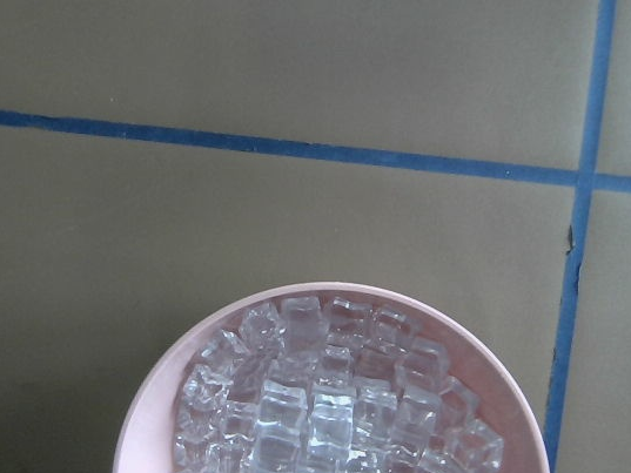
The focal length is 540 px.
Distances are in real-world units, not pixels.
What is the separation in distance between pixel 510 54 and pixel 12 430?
39.9 centimetres

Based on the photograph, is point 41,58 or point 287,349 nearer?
point 287,349

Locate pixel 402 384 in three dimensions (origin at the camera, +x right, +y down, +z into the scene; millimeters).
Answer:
(47, 81, 299)

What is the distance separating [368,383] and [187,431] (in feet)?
0.34

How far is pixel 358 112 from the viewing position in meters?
0.34

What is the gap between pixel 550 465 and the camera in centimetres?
35.2

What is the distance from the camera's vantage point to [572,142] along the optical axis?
33.9cm

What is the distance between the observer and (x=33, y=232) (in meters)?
0.34

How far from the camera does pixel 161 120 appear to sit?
340mm

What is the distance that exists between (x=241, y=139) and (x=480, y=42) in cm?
15.9

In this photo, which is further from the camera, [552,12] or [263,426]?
[552,12]

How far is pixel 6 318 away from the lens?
348mm

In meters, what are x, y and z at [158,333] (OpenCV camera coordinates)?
(-0.101, 0.063, 0.348)

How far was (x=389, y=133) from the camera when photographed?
0.34m

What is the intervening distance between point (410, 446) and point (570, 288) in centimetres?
14.3

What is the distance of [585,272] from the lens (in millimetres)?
344

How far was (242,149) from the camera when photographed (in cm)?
34.1

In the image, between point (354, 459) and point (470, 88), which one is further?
point (470, 88)

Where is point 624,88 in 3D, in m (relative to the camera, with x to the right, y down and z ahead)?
(0.189, -0.091, 0.336)

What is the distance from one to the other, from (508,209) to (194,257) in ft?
0.65

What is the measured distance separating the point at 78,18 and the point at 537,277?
33.2cm
